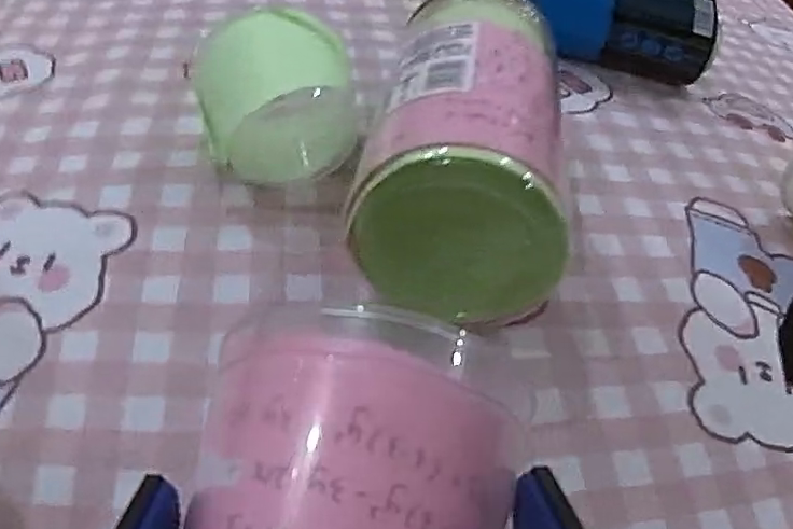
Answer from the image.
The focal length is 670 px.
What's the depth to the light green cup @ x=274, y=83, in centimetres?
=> about 21.8 cm
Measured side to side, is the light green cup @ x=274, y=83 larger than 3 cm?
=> yes
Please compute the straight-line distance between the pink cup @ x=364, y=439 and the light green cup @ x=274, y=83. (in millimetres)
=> about 153 mm
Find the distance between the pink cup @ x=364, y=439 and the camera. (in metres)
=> about 0.106 m
